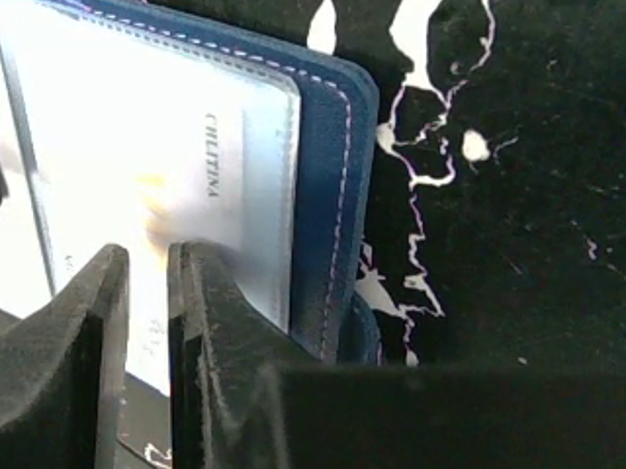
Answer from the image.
Is the distance from the camera to the spot at pixel <55, 446> smaller than the distance from the camera to the spot at pixel <292, 321>?
Options: No | Yes
Answer: Yes
What distance separates the spot at pixel <349, 200> from the camera?
Options: 23 inches | 51 inches | 11 inches | 5 inches
Answer: 5 inches
Is the distance from the camera to the spot at pixel <223, 391> greater than the distance to the spot at pixel <468, 339>?
Options: Yes | No
Answer: No
